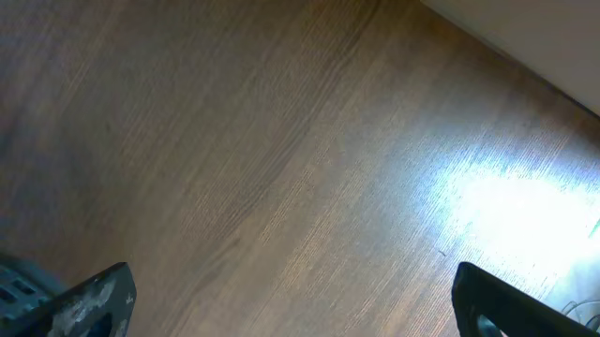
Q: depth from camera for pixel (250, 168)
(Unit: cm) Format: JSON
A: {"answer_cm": 38.3}
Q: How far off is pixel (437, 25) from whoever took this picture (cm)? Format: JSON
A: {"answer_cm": 37.8}
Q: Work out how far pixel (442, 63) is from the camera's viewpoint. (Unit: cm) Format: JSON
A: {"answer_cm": 38.0}
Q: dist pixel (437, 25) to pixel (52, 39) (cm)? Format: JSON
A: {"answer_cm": 48.3}
